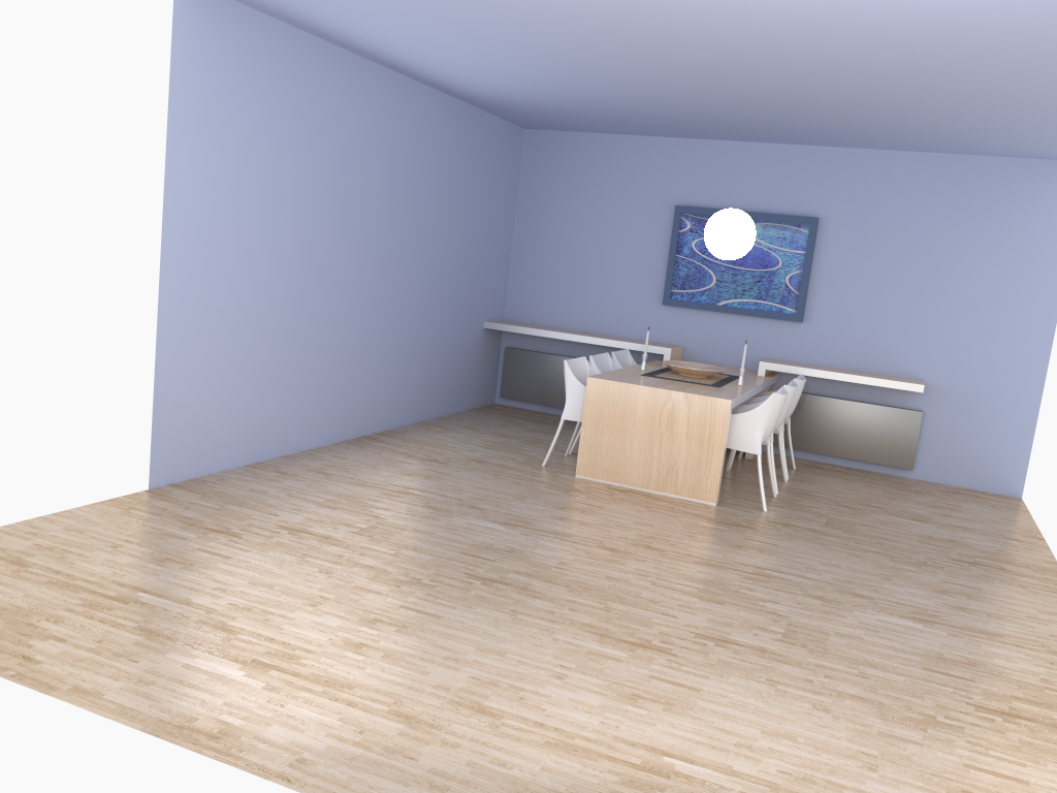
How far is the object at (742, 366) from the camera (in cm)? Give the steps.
Opposite edges: (747, 342), (739, 385)
Actual size ~ 33.3 cm
Size in pixels = sqrt((747 - 739)**2 + (385 - 342)**2) = 44 px
Focal length ~ 920 px
Distance from the camera = focal length * actual size / size in pixels = 920 * 33.3 / 44 = 696.3 cm
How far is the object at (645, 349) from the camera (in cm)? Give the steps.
Opposite edges: (648, 327), (642, 372)
Actual size ~ 35.2 cm
Size in pixels = sqrt((648 - 642)**2 + (372 - 327)**2) = 45 px
Distance from the camera = focal length * actual size / size in pixels = 920 * 35.2 / 45 = 719.6 cm
